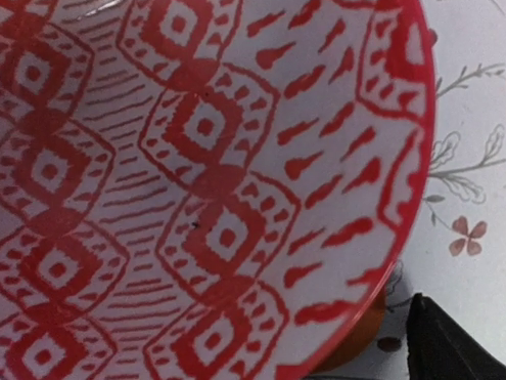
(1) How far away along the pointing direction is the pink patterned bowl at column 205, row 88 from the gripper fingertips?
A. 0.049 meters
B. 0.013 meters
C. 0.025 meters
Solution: C.
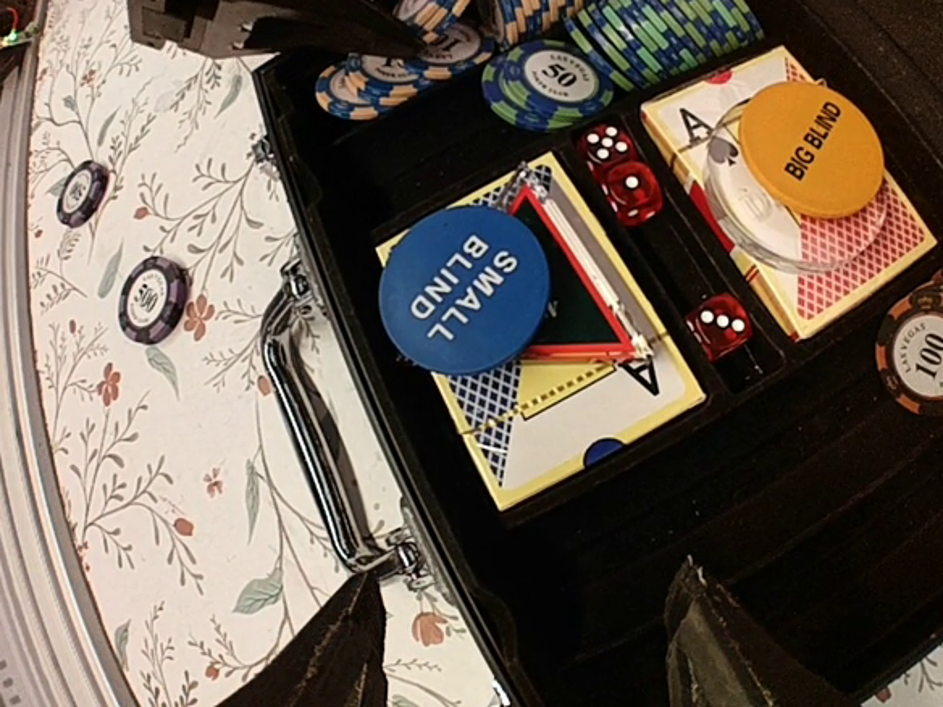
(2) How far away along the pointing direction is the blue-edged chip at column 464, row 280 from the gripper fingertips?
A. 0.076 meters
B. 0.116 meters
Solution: A.
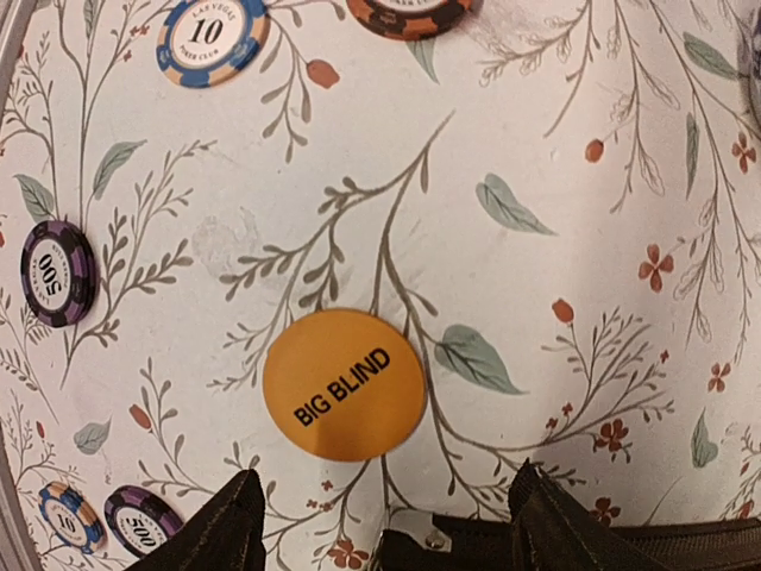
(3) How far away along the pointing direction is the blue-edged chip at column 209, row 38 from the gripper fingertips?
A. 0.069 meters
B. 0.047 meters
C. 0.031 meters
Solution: A.
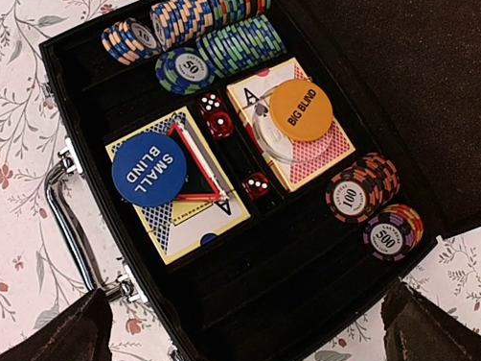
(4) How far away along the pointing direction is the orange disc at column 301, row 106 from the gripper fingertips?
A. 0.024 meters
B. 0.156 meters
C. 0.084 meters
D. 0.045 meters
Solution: B.
